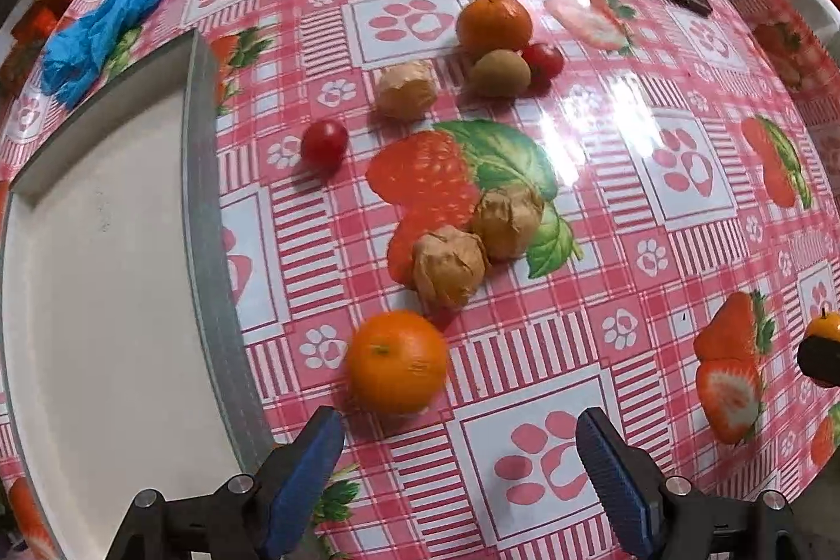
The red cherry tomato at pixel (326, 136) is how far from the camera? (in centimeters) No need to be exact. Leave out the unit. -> 12
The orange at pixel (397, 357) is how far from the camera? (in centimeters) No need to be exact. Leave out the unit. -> 11
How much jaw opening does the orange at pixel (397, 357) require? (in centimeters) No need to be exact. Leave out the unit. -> 3
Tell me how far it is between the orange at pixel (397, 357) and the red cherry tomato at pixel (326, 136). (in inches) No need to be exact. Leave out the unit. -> 3
